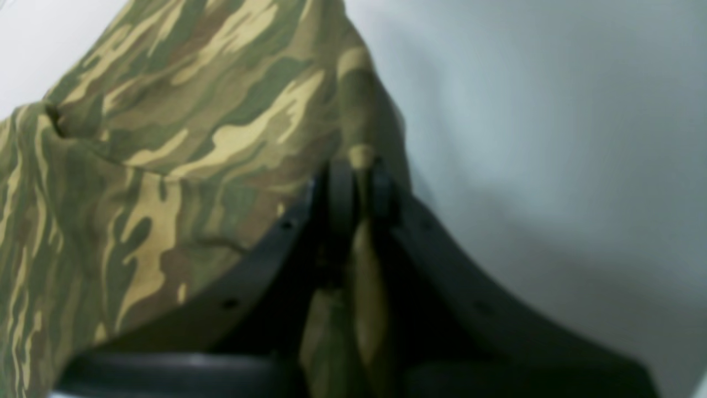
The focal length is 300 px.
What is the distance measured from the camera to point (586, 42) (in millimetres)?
100

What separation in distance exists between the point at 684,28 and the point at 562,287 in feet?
0.292

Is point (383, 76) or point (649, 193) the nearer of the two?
point (649, 193)

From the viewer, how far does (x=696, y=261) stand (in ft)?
0.258

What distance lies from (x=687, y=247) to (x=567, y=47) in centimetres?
7.0

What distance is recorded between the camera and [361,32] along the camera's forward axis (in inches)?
5.16

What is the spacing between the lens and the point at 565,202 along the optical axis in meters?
0.092

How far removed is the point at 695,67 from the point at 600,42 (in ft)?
0.086

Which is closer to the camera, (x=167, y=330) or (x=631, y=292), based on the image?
(x=167, y=330)

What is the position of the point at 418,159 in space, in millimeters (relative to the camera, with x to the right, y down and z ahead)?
(23, -14, 109)

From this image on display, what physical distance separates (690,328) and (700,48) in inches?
3.21

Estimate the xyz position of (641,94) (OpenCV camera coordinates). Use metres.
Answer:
(0.087, -0.032, 0.091)

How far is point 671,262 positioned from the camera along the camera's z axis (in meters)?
0.080

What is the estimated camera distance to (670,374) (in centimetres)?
7.5

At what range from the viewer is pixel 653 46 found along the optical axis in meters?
0.093

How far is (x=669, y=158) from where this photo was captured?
0.085 meters

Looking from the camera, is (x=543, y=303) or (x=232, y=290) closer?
(x=232, y=290)

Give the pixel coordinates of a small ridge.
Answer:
[354,100]
